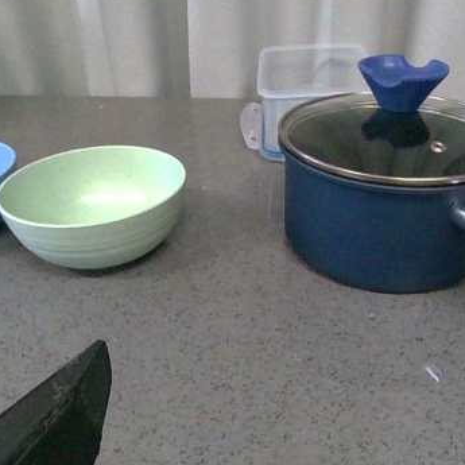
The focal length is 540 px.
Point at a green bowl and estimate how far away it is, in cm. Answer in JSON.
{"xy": [93, 208], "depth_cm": 44.1}
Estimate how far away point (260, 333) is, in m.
0.332
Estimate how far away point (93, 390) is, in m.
0.091
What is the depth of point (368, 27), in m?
0.695
